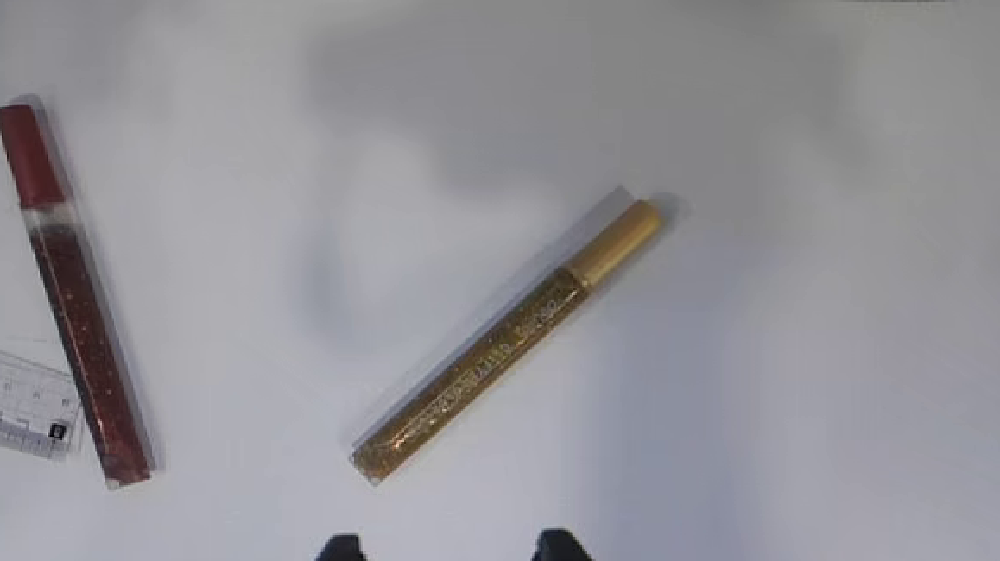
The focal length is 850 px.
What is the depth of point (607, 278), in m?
0.283
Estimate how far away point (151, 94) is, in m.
0.283
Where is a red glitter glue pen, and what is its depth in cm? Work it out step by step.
Location: (54, 226)
Endpoints: (17, 106), (130, 483)
Size in pixels = sqrt((130 - 17)^2 + (483 - 106)^2) = 394 px
True size ≈ 13.0 cm
Depth = focal length * true size / size in pixels = 850 * 13.0 / 394 = 28.0 cm
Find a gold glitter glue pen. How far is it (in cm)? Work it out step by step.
Location: (544, 308)
Endpoints: (361, 470), (655, 207)
Size in pixels = sqrt((655 - 361)^2 + (470 - 207)^2) = 394 px
True size ≈ 13.0 cm
Depth = focal length * true size / size in pixels = 850 * 13.0 / 394 = 28.0 cm
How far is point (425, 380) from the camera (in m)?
0.294
